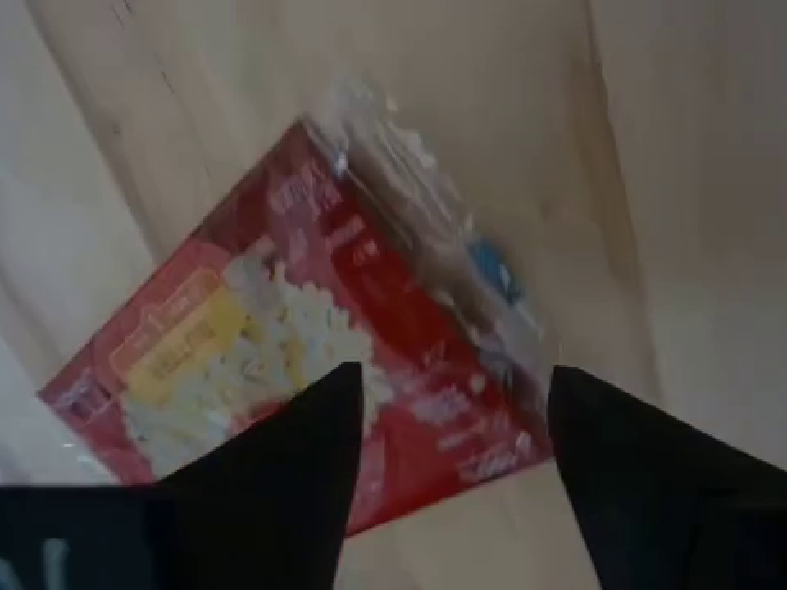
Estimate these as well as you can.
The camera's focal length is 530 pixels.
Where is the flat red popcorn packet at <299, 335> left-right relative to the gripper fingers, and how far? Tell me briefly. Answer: From here, 44 mm to the left.
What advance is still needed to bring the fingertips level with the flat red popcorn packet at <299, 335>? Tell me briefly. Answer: 44 mm in the pointing direction.
